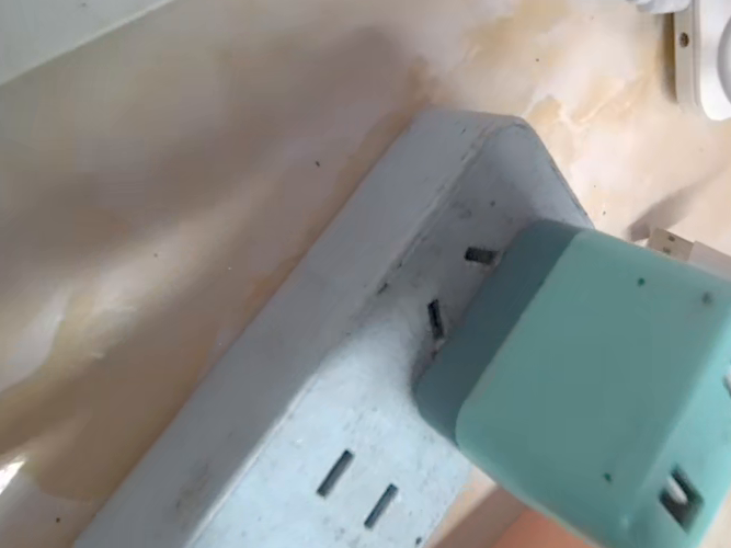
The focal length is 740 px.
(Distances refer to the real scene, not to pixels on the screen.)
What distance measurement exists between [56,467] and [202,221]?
0.140 ft

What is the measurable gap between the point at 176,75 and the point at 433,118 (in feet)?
0.15

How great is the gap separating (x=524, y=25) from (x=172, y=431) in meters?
0.10

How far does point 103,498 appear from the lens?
13.5 centimetres

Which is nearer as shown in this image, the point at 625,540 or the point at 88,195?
the point at 625,540

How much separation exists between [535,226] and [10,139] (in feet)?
0.27

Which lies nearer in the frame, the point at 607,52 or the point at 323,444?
the point at 323,444

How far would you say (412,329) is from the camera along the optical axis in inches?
4.98

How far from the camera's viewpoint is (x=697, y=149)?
0.20 meters

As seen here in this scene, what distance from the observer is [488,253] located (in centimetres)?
13.1

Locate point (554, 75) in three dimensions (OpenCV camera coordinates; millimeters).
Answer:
(44, -43, 165)

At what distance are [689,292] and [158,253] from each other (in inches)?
3.35

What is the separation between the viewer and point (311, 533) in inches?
4.91

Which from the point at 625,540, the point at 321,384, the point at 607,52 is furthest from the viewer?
the point at 607,52

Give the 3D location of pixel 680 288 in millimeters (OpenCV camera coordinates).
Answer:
(48, 2, 104)

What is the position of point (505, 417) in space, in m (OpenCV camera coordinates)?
(0.022, 0.021, 0.112)

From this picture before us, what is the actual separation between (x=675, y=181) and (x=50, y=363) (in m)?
0.16

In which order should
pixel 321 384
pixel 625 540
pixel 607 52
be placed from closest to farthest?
pixel 625 540, pixel 321 384, pixel 607 52

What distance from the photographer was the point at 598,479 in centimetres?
9.9

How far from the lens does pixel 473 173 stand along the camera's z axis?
12.6 cm

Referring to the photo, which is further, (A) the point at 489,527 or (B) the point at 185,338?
(A) the point at 489,527

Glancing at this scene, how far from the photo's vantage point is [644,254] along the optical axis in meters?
0.11

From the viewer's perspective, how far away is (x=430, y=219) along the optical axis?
12.4 centimetres
